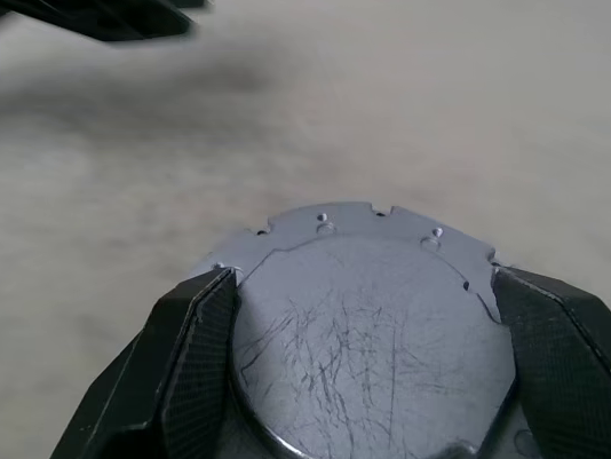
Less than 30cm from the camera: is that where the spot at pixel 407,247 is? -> Yes
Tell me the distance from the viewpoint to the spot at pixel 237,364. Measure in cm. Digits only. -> 9
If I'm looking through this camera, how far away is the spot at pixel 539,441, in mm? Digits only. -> 77
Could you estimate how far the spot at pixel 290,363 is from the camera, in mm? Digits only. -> 88
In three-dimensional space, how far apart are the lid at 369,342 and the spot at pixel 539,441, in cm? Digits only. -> 3
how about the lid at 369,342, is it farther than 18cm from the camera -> No
